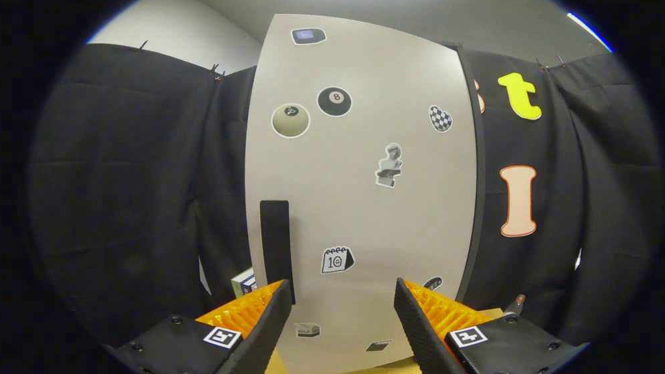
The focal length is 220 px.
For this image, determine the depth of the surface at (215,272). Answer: Somewhere near 94.3 centimeters.
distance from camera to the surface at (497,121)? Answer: The surface at (497,121) sits about 65.3 centimeters away.
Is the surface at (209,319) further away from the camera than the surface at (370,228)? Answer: no
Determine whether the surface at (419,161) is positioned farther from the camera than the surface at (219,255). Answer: no
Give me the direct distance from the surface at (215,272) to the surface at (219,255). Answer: They're about 13.0 centimeters apart.
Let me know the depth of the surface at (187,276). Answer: About 80.7 centimeters.
